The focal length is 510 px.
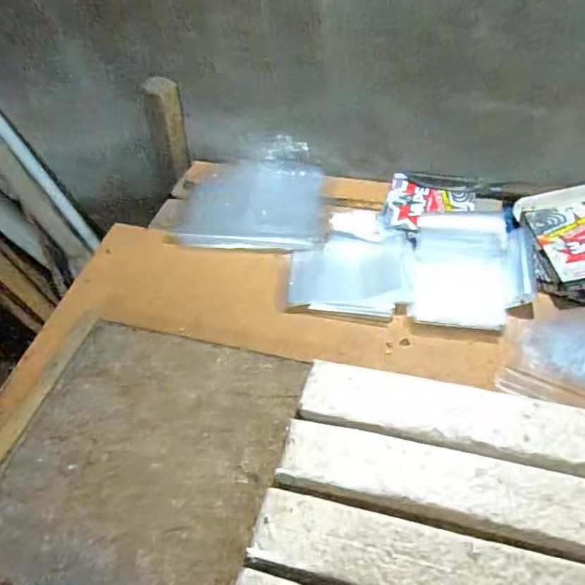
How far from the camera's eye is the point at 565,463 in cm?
51.4

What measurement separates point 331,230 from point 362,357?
23.1 cm

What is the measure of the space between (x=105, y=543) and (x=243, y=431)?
186 millimetres

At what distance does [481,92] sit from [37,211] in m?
1.010

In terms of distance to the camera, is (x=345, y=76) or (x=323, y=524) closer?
(x=323, y=524)

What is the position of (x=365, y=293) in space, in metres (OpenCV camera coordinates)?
(0.106, 0.002, 0.742)

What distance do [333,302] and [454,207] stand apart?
252 mm

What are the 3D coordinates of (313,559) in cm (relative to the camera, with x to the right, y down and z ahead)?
(2.0, 24.9, 47.7)

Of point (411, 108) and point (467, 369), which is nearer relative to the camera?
point (467, 369)

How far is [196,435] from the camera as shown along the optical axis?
61.7 cm

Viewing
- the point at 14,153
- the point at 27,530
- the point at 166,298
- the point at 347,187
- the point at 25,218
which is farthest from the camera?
the point at 25,218

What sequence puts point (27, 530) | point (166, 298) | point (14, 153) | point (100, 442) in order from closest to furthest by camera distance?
1. point (27, 530)
2. point (100, 442)
3. point (166, 298)
4. point (14, 153)

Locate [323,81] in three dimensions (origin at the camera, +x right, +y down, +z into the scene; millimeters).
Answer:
(49, -330, 800)

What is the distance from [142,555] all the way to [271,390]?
22.7cm

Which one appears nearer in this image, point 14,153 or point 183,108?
point 183,108

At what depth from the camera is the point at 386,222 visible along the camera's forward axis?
79.9cm

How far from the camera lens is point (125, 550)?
537 mm

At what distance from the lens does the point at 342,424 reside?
56.6cm

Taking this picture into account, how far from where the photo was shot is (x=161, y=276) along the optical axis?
82.1cm

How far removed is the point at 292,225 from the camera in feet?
2.809

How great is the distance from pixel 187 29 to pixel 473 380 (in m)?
0.668

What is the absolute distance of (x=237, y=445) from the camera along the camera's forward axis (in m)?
0.603

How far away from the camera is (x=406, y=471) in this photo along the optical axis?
1.690 feet
